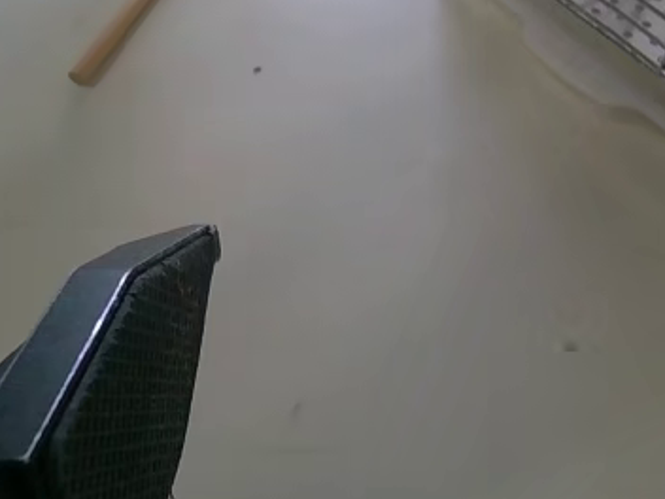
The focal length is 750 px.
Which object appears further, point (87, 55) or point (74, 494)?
point (87, 55)

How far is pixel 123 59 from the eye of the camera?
31.3 centimetres

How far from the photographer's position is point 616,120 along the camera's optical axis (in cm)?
26.0

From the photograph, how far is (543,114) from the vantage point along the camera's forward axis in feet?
0.878

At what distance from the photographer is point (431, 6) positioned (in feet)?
1.010

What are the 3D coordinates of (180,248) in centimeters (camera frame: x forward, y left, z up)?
(9.1, 1.8, 0.0)

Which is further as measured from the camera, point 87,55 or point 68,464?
point 87,55

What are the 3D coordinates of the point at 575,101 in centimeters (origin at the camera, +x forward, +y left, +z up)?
(26.9, -8.9, 5.5)

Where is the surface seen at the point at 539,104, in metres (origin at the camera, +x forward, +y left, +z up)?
(0.270, -0.076, 0.053)

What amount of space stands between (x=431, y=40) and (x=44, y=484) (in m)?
0.267

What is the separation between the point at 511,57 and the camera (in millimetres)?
286

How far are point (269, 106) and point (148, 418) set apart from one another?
8.82 inches

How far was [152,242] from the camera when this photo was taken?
0.302 ft

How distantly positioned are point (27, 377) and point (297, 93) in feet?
0.775

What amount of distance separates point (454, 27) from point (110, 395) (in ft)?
0.865

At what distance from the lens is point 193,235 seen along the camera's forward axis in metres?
0.096

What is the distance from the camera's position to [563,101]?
27.0 centimetres

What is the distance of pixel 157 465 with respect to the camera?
7.9 centimetres
